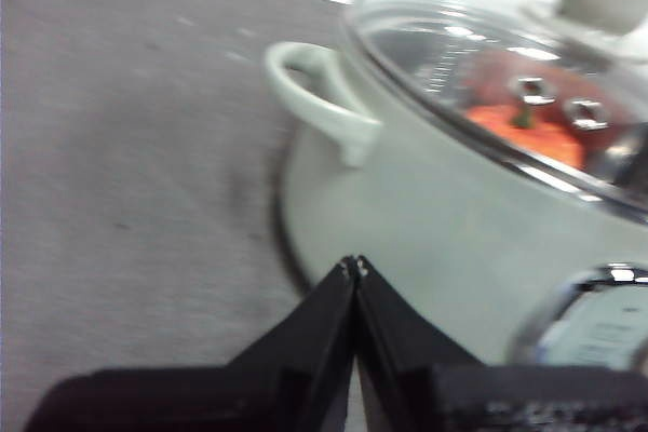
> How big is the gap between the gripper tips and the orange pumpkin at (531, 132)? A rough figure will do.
20 cm
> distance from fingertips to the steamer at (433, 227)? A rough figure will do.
7 cm
